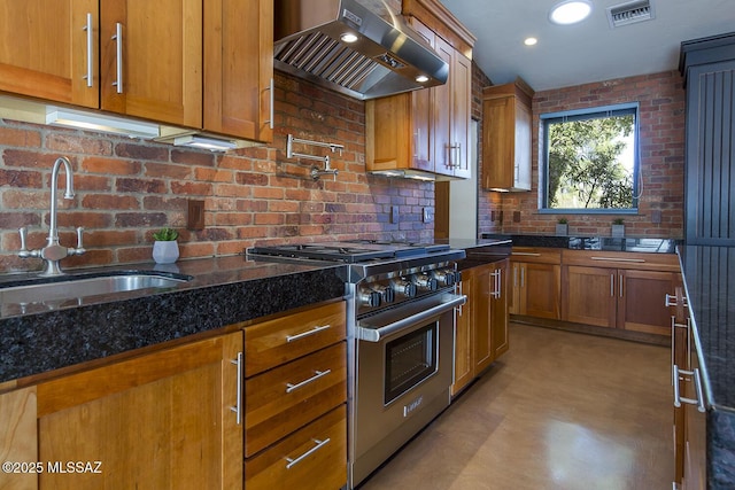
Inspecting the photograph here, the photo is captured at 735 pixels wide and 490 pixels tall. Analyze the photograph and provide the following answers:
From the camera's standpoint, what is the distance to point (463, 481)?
1.81 metres

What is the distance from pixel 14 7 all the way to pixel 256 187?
1.13 metres

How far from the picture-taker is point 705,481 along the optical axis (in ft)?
1.57

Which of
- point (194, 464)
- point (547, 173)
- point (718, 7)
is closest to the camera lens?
point (194, 464)

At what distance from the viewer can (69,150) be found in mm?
1424

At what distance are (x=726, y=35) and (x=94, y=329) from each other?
15.3ft

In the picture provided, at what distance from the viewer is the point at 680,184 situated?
13.5ft

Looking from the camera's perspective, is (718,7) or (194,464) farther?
(718,7)

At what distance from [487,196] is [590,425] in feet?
9.32

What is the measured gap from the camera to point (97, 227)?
1.48m

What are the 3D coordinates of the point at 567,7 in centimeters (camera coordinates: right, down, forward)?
(158, -187, 334)

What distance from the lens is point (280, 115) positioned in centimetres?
218

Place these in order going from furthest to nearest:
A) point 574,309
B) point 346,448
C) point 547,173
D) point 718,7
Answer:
1. point 547,173
2. point 574,309
3. point 718,7
4. point 346,448

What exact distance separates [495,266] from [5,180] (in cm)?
263

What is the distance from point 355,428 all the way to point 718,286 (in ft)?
4.13

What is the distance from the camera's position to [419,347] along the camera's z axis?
2.12m

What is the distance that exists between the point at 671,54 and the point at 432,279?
3.63 m

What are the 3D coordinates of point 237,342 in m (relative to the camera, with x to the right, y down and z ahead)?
(-0.36, 0.27, 1.18)

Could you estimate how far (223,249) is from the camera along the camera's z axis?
1.92 metres

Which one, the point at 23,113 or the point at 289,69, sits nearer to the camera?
the point at 23,113

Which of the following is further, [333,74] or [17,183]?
[333,74]

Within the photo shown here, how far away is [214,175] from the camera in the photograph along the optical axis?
6.15 feet

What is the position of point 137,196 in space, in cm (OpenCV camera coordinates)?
(-87, -18, 160)
